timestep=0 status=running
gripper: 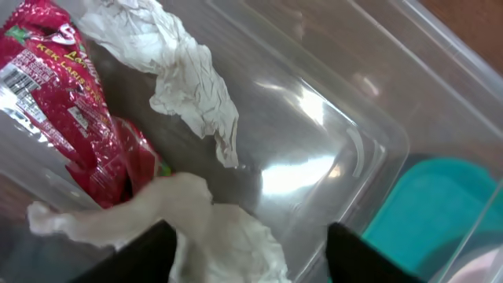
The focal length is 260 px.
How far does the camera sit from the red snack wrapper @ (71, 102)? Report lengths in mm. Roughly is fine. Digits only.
151
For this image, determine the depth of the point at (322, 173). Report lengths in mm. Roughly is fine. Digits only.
197
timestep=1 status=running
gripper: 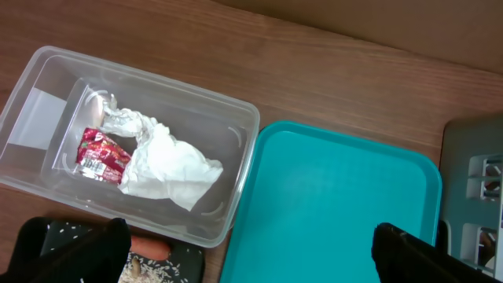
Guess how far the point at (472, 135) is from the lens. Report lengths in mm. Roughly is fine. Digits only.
376
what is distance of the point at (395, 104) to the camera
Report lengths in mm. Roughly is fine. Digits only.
439
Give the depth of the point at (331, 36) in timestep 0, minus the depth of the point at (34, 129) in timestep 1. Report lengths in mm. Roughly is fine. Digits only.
-161
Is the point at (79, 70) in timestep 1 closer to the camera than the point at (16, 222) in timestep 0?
Nope.
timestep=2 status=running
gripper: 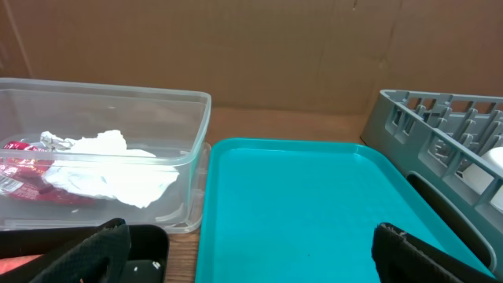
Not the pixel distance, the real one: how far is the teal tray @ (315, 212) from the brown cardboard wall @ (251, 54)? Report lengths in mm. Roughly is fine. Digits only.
372
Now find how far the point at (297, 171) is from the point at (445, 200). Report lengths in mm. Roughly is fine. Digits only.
196
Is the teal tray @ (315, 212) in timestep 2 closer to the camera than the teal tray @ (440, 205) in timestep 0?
Nope.
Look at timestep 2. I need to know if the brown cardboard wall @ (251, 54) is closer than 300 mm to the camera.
Nope.
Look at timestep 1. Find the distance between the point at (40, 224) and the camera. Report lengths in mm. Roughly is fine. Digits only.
393
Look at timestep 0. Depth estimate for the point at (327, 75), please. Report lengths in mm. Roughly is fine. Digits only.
200
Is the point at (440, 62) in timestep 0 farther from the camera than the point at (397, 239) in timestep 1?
Yep.
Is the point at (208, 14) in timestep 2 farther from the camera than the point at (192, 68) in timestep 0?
Yep.
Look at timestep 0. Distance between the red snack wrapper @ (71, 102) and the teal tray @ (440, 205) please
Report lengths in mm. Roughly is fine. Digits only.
277
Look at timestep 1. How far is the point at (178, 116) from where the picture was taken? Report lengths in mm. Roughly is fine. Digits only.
423
